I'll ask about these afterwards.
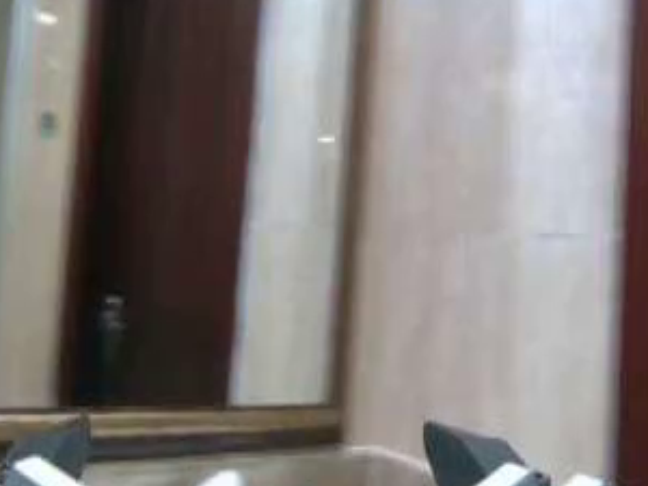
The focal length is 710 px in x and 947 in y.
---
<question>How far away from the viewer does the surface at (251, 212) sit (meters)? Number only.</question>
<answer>1.37</answer>
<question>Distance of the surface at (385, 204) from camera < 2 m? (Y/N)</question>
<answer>Y</answer>
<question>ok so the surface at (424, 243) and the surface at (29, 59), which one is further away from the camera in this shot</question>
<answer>surface at (29, 59)</answer>
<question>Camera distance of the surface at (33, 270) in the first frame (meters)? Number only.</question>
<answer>1.91</answer>
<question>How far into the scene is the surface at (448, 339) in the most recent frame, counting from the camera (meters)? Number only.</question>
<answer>1.09</answer>
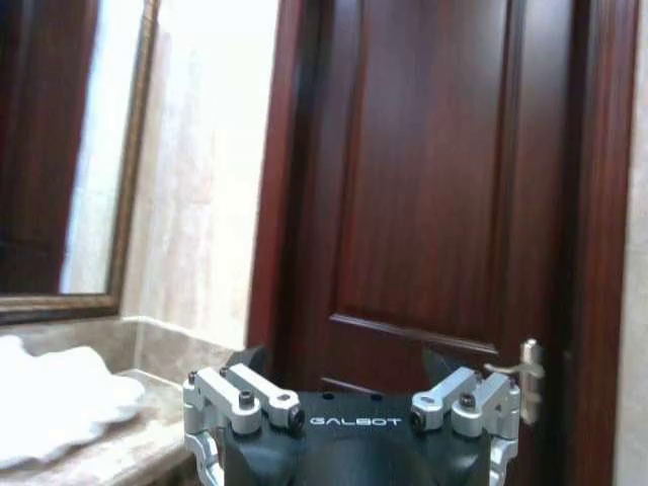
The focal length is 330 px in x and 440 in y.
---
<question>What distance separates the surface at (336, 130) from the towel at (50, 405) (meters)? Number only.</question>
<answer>0.79</answer>
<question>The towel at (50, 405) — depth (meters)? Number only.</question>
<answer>0.62</answer>
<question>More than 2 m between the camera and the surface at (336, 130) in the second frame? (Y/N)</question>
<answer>N</answer>
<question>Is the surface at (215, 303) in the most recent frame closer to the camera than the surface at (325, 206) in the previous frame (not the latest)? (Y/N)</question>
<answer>Y</answer>
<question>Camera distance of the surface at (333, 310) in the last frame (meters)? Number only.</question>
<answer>0.91</answer>
